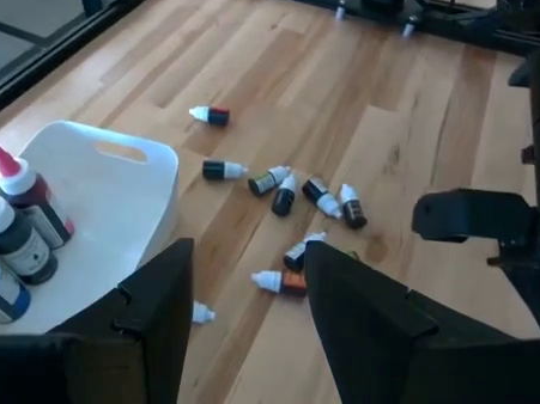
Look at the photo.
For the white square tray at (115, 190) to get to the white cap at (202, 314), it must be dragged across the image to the right.
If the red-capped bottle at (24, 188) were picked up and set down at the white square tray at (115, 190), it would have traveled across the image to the right.
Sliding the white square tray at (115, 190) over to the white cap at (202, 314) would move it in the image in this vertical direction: down.
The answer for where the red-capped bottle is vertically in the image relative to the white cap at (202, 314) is up.
